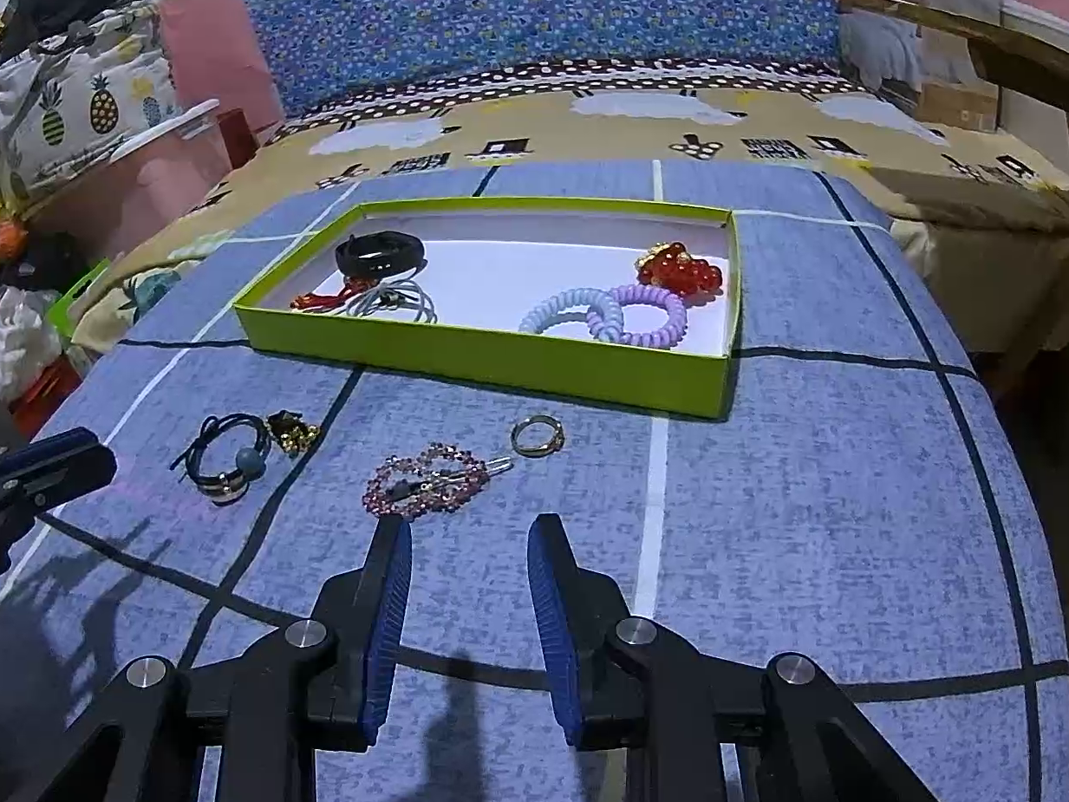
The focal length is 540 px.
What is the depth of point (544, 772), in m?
0.123
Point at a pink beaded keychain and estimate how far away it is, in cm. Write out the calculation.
Position in the image: (422, 488)
Edges: (364, 492), (514, 463)
Size in pixels = √((514 − 364)² + (492 − 463)²) = 153 px
Physical size ≈ 6.3 cm
Distance = focal length × physical size / size in pixels = 540 × 6.3 / 153 = 22.2 cm
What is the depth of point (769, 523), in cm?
16.7
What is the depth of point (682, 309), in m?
0.253
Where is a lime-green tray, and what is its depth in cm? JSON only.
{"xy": [487, 362], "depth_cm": 24.2}
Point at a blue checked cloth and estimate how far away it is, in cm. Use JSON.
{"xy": [817, 475], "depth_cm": 17.6}
